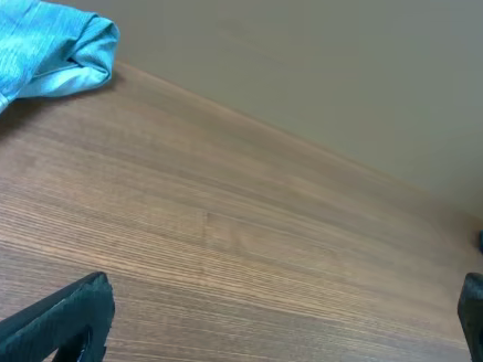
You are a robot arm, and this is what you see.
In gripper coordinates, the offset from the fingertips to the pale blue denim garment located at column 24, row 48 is 26 cm left, 2 cm up and 29 cm forward.
